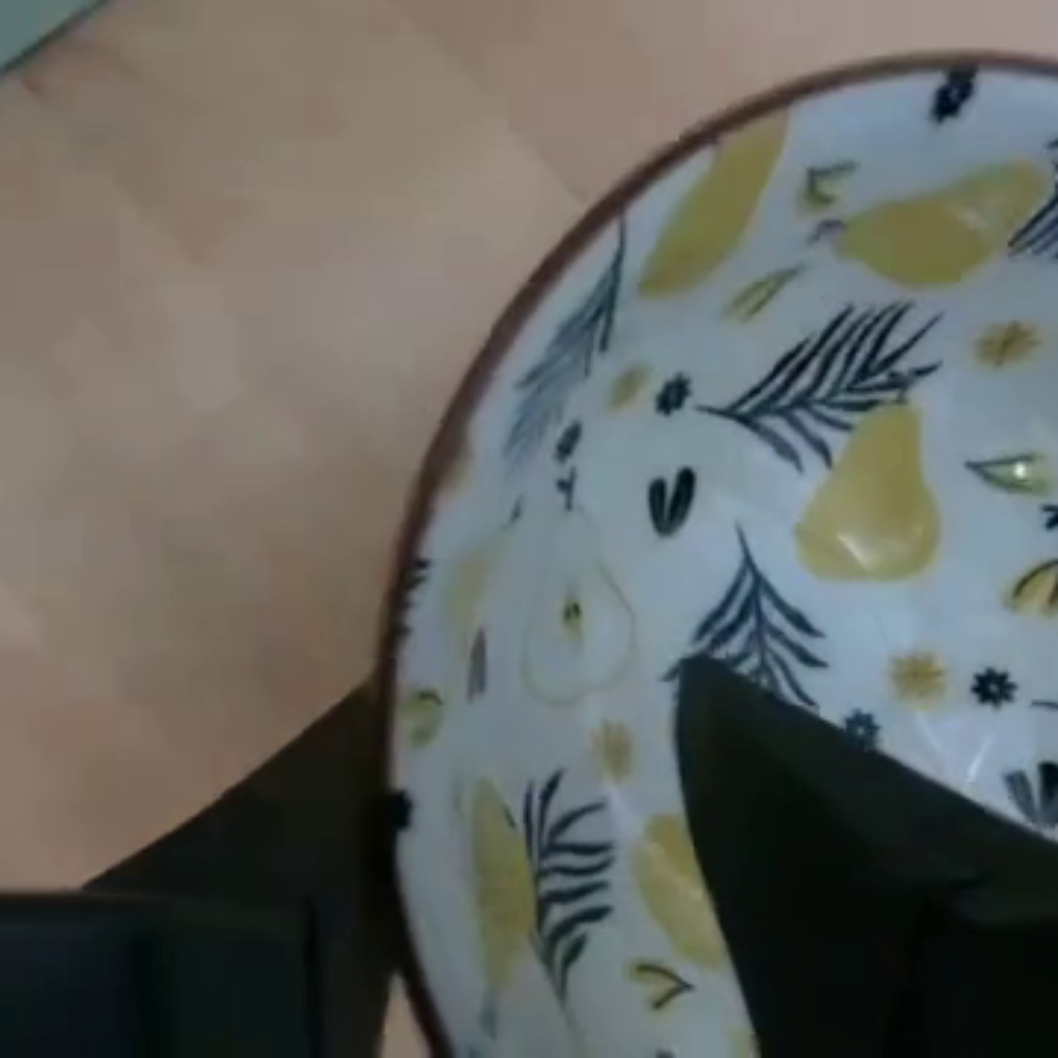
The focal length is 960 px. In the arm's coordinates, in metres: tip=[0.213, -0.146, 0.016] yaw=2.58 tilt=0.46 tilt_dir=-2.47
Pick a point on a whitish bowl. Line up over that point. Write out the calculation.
Whitish bowl: pixel (915, 442)
Where the gripper would land: (540, 694)
Offset right in the picture ≈ 0.052 m
Offset up in the picture ≈ 0.032 m
Picture right, in the arm's axes = (cos(yaw), sin(yaw)) = (cos(2.58), sin(2.58)) = (-0.846, 0.533)
Picture up, in the arm's axes = (-sin(yaw), cos(yaw)) = (-0.533, -0.846)
Move = offset right * picture right + offset up * picture up = 0.052 * (-0.846, 0.533) + 0.032 * (-0.533, -0.846) = (-0.061, 0.001) m
Target = tip + move = (0.213, -0.146) + (-0.061, 0.001) = (0.152, -0.145) m
Length of the move = sqrt((-0.061)^2 + 0.001^2) = 0.061 m
Lined up before moving (within 0.02 m)? 0.061 >= 0.02, so no
